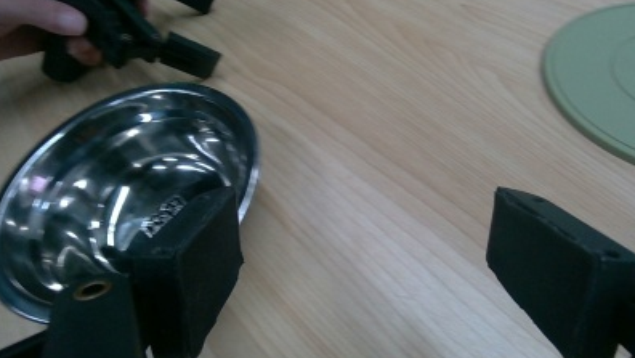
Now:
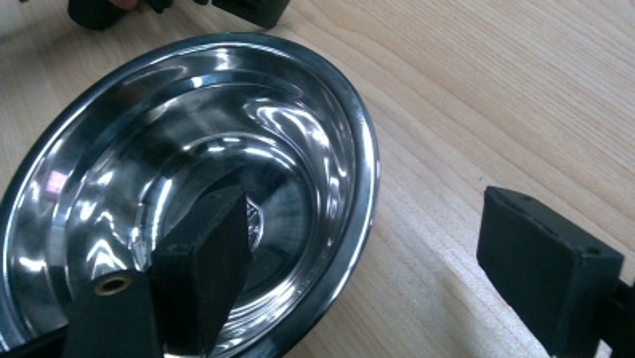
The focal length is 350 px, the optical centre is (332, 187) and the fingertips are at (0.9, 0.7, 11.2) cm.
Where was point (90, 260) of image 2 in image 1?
[59, 244]
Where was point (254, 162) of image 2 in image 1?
[189, 175]
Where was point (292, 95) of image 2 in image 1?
[217, 127]
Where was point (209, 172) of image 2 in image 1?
[154, 184]
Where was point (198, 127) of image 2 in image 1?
[145, 150]
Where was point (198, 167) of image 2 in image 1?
[148, 179]
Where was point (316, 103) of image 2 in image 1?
[233, 133]
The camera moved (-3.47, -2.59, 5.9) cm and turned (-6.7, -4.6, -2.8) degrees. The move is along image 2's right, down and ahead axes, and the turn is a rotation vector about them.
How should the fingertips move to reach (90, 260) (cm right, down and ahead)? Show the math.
Same point in image 1: (59, 244)
Lens distortion: small
Corrected for the turn = (59, 244) rotated by (6.7, 4.6, 2.8) degrees = (103, 189)
Disparity in y = 189 - 260 = -71 px
Pixels from centre = 189 - 187 = 2 px
Depth = (focal length * move down - pixels from centre * move ahead) / disparity = (350 * (-2.59) - 2 * 5.9) / (-71) = (-906.5 - 11.8) / (-71) = -918.3 / (-71) = 12.9 cm
Right of the camera = (x - centre x) * depth / focal length = (90 - 332) * 12.9 / 350 = -8.9 cm
Down from the camera = (y - centre y) * depth / focal length = (260 - 187) * 12.9 / 350 = 2.7 cm
Offset = (right, down, depth) - fingertips = (-8.9, 2.7, 12.9) - (0.9, 0.7, 11.2) = (-9.8, 2.0, 1.7) cm
Between the fingers? no
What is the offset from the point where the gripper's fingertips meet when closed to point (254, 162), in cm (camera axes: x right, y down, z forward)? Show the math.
Same point in image 1: (189, 175)
Lens distortion: small
Corrected for the turn = (189, 175) rotated by (6.7, 4.6, 2.8) degrees = (221, 128)
Disparity in y = 128 - 162 = -34 px
Pixels from centre = 128 - 187 = -59 px
Depth = (focal length * move down - pixels from centre * move ahead) / disparity = (350 * (-2.59) - (-59) * 5.9) / (-34) = (-906.5 - (-348.1)) / (-34) = -558.4 / (-34) = 16.4 cm
Right of the camera = (x - centre x) * depth / focal length = (254 - 332) * 16.4 / 350 = -3.7 cm
Down from the camera = (y - centre y) * depth / focal length = (162 - 187) * 16.4 / 350 = -1.2 cm
Offset = (right, down, depth) - fingertips = (-3.7, -1.2, 16.4) - (0.9, 0.7, 11.2) = (-4.6, -1.9, 5.2) cm
Between the fingers? no
